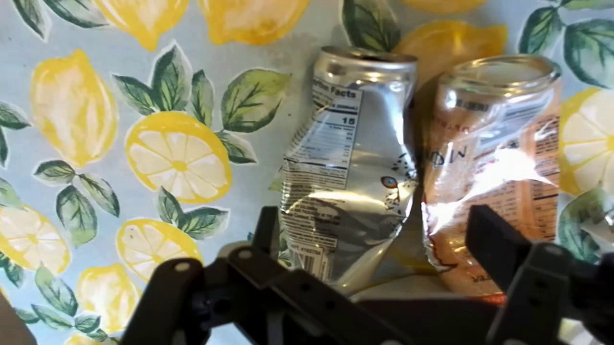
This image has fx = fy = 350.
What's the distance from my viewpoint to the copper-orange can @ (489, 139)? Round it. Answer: 19 cm
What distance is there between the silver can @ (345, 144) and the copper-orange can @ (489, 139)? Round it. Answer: 8 cm
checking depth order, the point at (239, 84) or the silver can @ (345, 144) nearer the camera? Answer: the silver can @ (345, 144)
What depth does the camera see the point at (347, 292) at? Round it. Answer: 25 cm
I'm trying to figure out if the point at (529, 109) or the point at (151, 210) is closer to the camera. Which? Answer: the point at (529, 109)
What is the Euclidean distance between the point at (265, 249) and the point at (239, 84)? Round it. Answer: 14 cm
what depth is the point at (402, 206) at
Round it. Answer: 22 cm
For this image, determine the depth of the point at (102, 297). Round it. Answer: 34 cm
